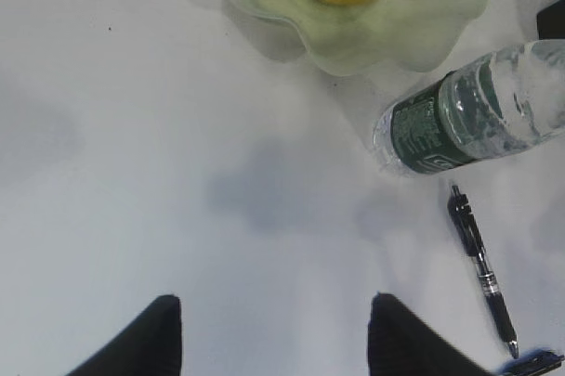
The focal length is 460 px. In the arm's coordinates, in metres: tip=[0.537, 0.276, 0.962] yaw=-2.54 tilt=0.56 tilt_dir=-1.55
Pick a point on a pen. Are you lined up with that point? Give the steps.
Pen: at (460, 213)
Spot straight below the gripper: (177, 281)
Offset right in the picture ~ 0.220 m
Offset up in the picture ~ 0.053 m
Picture right, in the arm's axes = (cos(yaw), sin(yaw)) = (cos(-2.54), sin(-2.54)) = (-0.824, -0.566)
Picture up, in the arm's axes = (-sin(yaw), cos(yaw)) = (0.566, -0.824)
Move = offset right * picture right + offset up * picture up = 0.220 * (-0.824, -0.566) + 0.053 * (0.566, -0.824) = (-0.151, -0.168) m
New position = tip + move = (0.537, 0.276) + (-0.151, -0.168) = (0.386, 0.108) m
Distance to move = sqrt((-0.151)**2 + (-0.168)**2) = 0.226 m
Lined up (within 0.02 m)? 0.226 >= 0.02, so no
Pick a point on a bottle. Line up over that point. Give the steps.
Bottle: at (497, 107)
Spot straight below the gripper: (177, 281)
Offset right in the picture ~ 0.153 m
Offset up in the picture ~ 0.100 m
Picture right, in the arm's axes = (cos(yaw), sin(yaw)) = (cos(-2.54), sin(-2.54)) = (-0.824, -0.566)
Picture up, in the arm's axes = (-sin(yaw), cos(yaw)) = (0.566, -0.824)
Move = offset right * picture right + offset up * picture up = 0.153 * (-0.824, -0.566) + 0.100 * (0.566, -0.824) = (-0.069, -0.169) m
New position = tip + move = (0.537, 0.276) + (-0.069, -0.169) = (0.468, 0.107) m
Distance to move = sqrt((-0.069)**2 + (-0.169)**2) = 0.183 m
Lined up before moving (within 0.02 m)? 0.183 >= 0.02, so no
